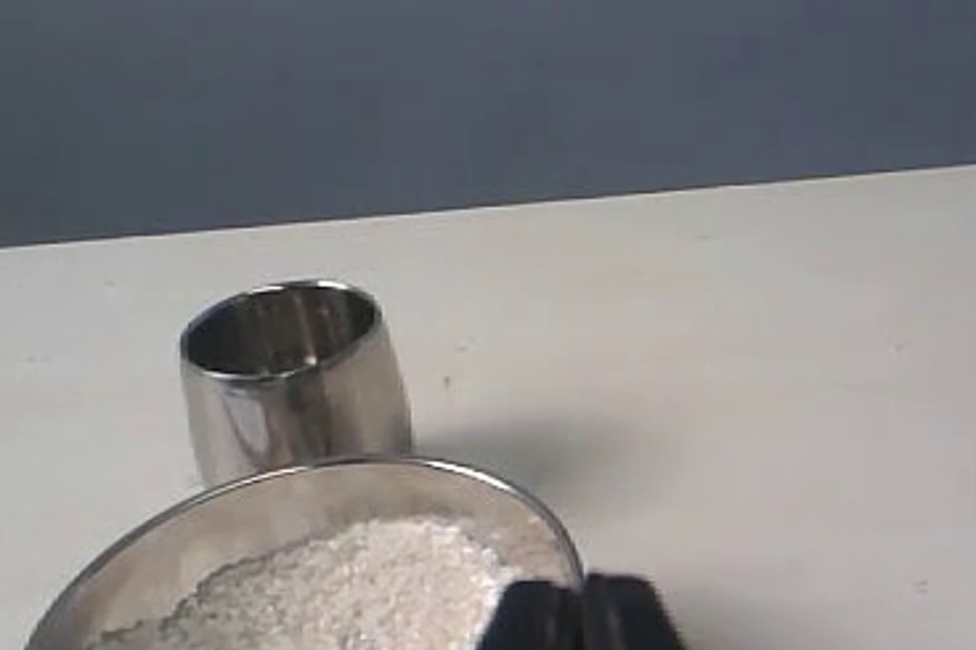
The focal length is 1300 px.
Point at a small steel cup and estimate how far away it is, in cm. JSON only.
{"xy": [311, 396], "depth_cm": 41.5}
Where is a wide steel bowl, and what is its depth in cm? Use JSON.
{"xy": [141, 577], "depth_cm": 35.7}
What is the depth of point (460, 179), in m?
0.945
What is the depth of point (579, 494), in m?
0.472
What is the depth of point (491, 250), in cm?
65.9
